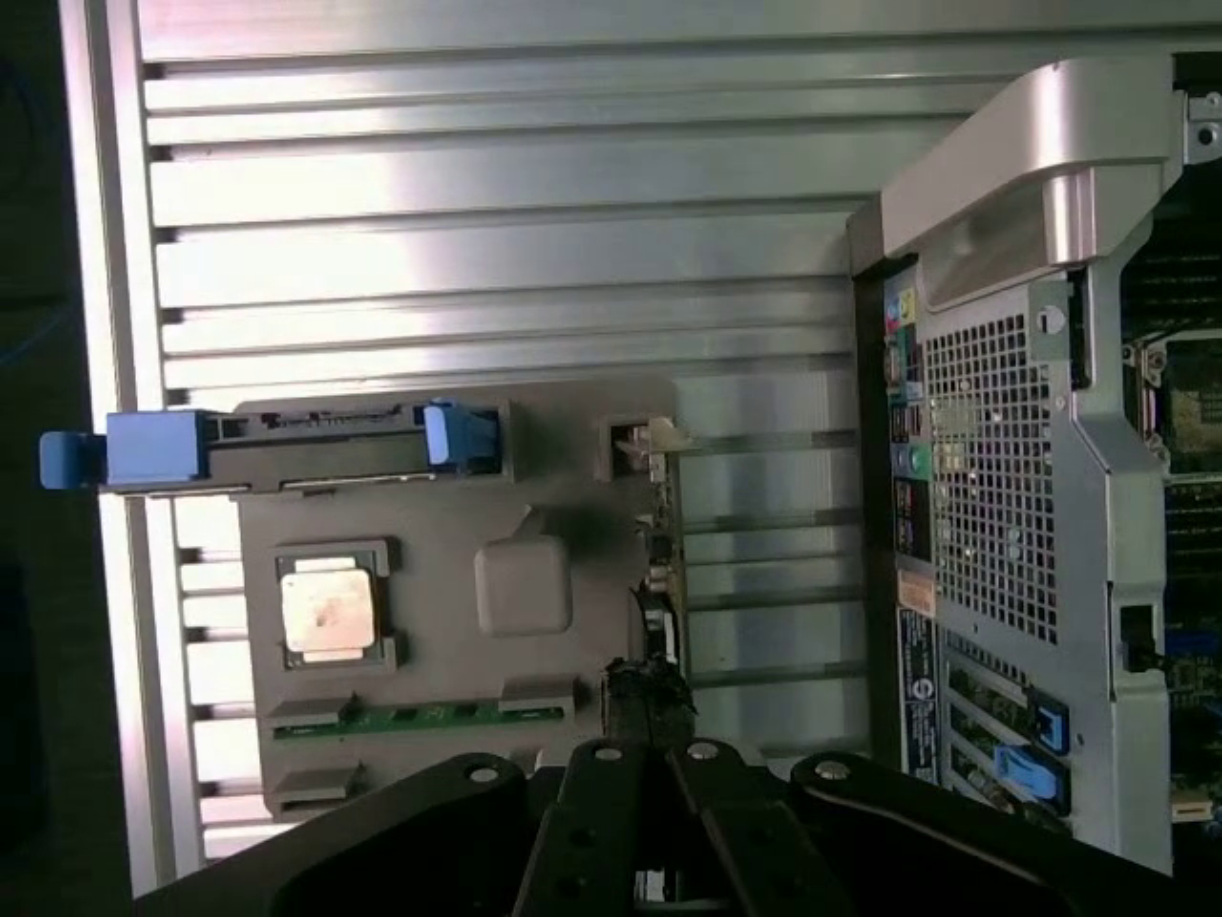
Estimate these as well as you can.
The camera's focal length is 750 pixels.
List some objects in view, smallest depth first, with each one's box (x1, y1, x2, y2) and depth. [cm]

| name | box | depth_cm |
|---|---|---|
| silver computer case | [850, 55, 1222, 871] | 26.2 |
| CPU processor | [277, 541, 390, 669] | 35.4 |
| green RAM module | [273, 701, 563, 739] | 35.7 |

